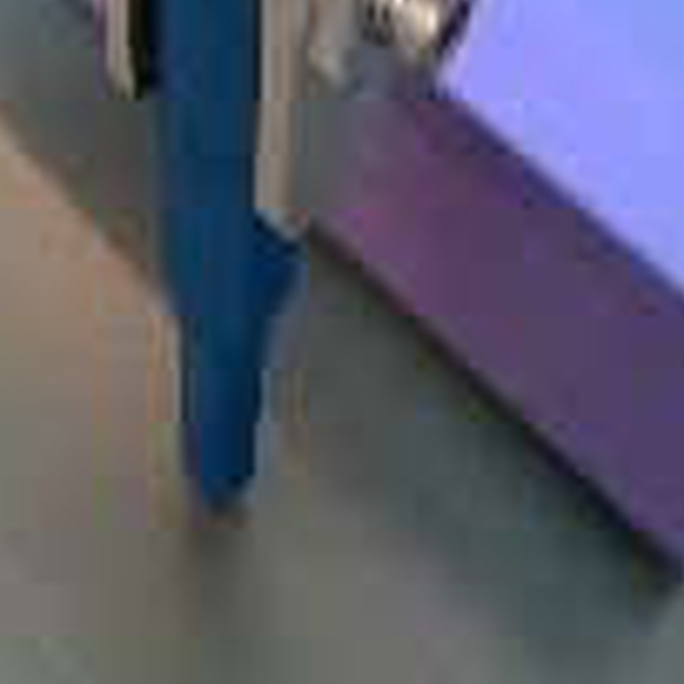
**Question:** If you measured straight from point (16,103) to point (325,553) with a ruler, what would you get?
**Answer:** 11.6 centimeters

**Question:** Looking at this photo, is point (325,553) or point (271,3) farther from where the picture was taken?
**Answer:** point (325,553)

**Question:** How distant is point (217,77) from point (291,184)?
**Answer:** 1.6 centimeters

